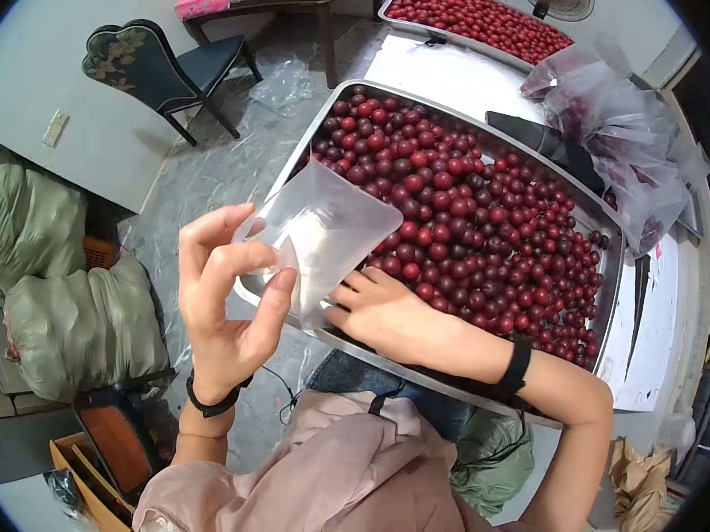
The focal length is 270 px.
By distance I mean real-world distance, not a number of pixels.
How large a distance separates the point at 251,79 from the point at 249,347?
1.99m

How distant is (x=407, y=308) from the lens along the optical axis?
25.2 centimetres

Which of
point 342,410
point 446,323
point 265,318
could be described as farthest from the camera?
point 342,410

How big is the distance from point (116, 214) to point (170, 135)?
0.92 m

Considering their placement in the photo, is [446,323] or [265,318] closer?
[265,318]

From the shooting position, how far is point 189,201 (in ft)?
4.29

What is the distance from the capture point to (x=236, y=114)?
4.729 ft

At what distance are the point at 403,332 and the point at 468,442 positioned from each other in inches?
36.64

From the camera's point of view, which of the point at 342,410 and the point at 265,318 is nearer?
the point at 265,318

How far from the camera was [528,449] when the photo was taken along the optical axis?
68.2 centimetres

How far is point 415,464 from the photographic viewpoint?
0.888ft

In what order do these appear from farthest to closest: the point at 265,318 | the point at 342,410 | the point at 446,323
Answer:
the point at 342,410, the point at 446,323, the point at 265,318

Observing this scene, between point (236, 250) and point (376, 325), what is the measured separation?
0.515ft

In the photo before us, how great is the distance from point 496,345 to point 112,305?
1419 millimetres

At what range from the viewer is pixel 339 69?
1310 mm

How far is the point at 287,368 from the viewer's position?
1.17 metres

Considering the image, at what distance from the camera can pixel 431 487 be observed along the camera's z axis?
0.20 metres

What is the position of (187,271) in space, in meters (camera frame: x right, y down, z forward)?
(-0.104, 0.004, 0.148)

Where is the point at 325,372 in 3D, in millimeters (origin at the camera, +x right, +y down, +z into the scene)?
(-58, 215, 522)

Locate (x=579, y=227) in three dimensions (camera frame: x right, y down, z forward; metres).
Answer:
(0.429, -0.070, 0.386)

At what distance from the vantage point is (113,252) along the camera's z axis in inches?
50.03

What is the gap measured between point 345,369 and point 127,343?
117.0 cm
